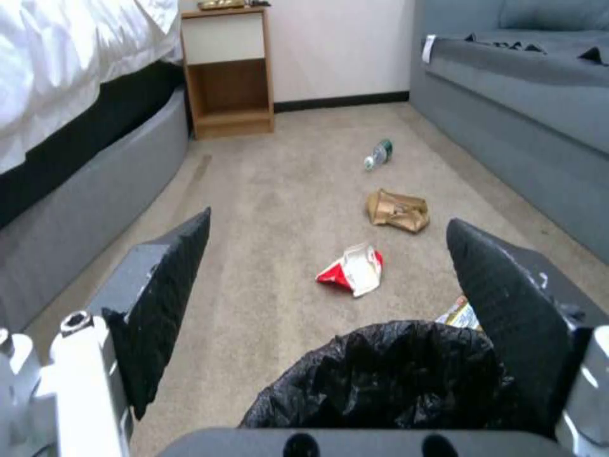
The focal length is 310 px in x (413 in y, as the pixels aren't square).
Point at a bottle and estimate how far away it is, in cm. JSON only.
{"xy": [384, 150], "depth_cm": 118.6}
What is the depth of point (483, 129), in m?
1.106
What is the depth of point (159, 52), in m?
1.187
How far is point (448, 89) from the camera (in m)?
1.337
